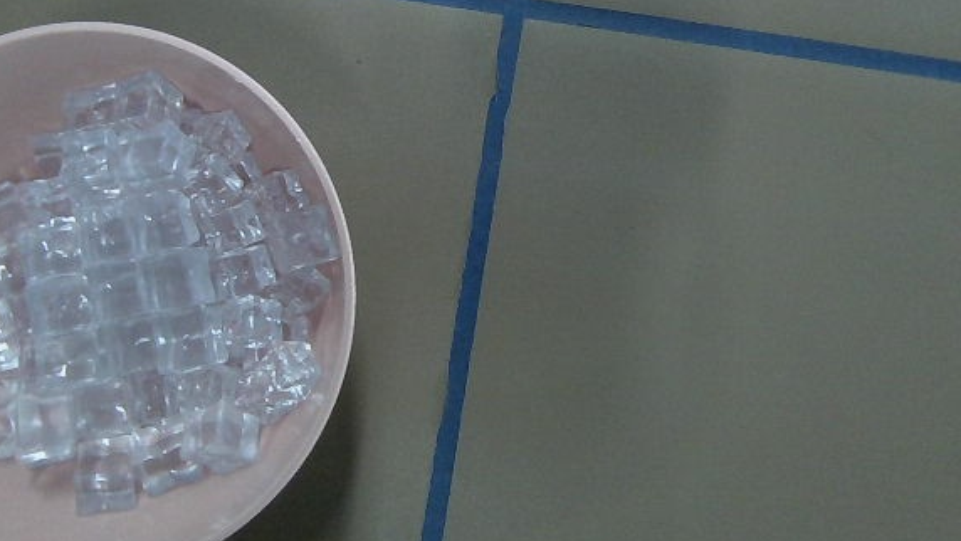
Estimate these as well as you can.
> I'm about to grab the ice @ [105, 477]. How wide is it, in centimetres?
It measures about 2.4 centimetres.
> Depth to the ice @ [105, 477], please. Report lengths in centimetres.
Its depth is about 31.7 centimetres.
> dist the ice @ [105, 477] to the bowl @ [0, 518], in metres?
0.038 metres or so.
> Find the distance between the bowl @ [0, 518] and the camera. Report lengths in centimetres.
29.9 centimetres, roughly.
